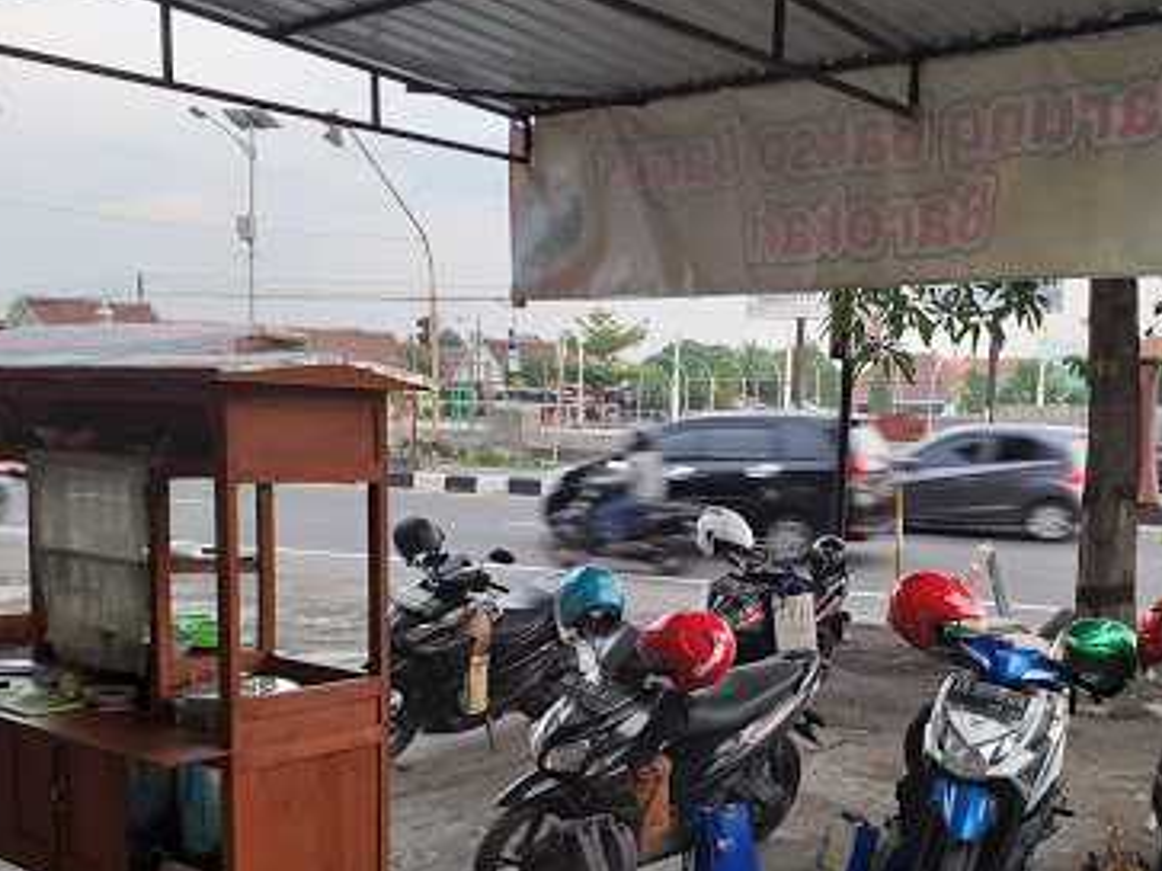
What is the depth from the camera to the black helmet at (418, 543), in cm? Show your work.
Edge pixels: (392, 540), (444, 540)
Real size parallel to the image plane ≈ 23.3 cm
Size in the image = 444 - 392 = 52 px
Focal length ≈ 1300 px
Distance = focal length · real size / size in the image = 1300 · 23.3 / 52 = 582.5 cm
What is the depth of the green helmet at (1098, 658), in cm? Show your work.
Edge pixels: (1098, 617), (1098, 700)
Real size parallel to the image plane ≈ 25.7 cm
Size in the image = 700 - 617 = 83 px
Distance = focal length · real size / size in the image = 1300 · 25.7 / 83 = 402.5 cm
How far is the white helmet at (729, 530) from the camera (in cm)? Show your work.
Edge pixels: (695, 538), (755, 538)
Real size parallel to the image plane ≈ 27.2 cm
Size in the image = 755 - 695 = 60 px
Distance = focal length · real size / size in the image = 1300 · 27.2 / 60 = 589.3 cm
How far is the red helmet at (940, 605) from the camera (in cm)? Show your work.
Edge pixels: (887, 611), (982, 611)
Real size parallel to the image plane ≈ 29.6 cm
Size in the image = 982 - 887 = 95 px
Distance = focal length · real size / size in the image = 1300 · 29.6 / 95 = 405.1 cm
